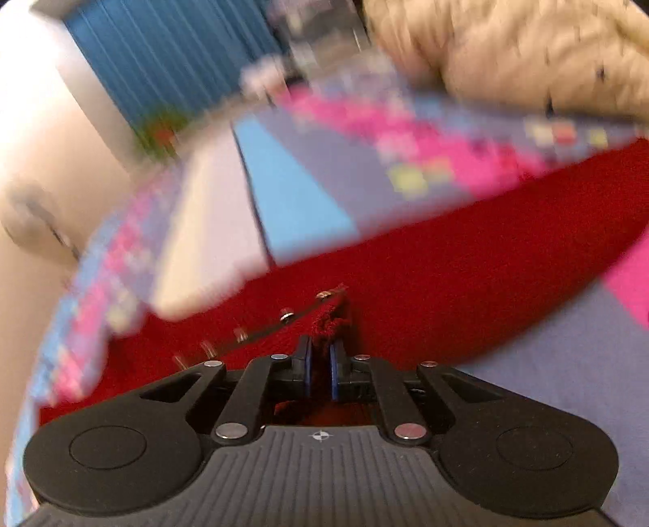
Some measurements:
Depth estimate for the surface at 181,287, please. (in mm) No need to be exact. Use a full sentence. The camera sees the surface at 181,287 at a depth of 409 millimetres.
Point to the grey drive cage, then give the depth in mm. I don't see any grey drive cage in this image.
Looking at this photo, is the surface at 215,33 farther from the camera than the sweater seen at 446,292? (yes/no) Yes
